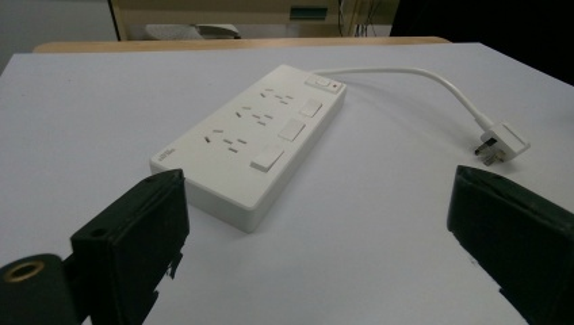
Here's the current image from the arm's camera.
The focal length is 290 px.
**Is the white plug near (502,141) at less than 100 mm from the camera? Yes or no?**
no

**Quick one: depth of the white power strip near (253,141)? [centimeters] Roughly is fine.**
24

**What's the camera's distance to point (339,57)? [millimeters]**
464

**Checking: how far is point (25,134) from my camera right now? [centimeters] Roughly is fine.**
24

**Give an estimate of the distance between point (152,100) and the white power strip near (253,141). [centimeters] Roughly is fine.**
14

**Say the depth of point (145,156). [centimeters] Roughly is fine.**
24

